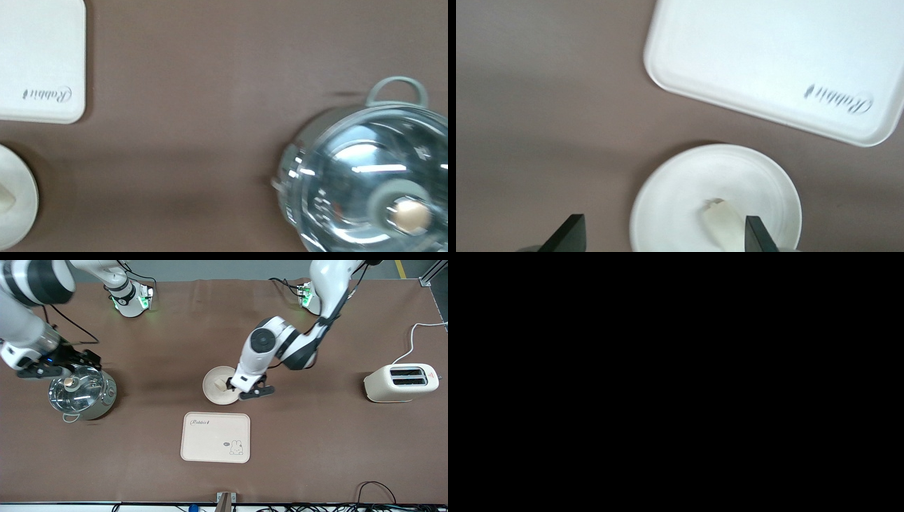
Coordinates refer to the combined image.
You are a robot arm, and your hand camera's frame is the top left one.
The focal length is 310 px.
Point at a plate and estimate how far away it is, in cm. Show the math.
Location: (14, 231)
Endpoints: (8, 149), (8, 248)
Size in the image = 248 - 149 = 99 px
Real size ≈ 17.9 cm
Distance = focal length × real size / size in the image = 310 × 17.9 / 99 = 56.1 cm
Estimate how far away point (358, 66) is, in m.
0.49
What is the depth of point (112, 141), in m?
0.53
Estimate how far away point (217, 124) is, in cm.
51.9
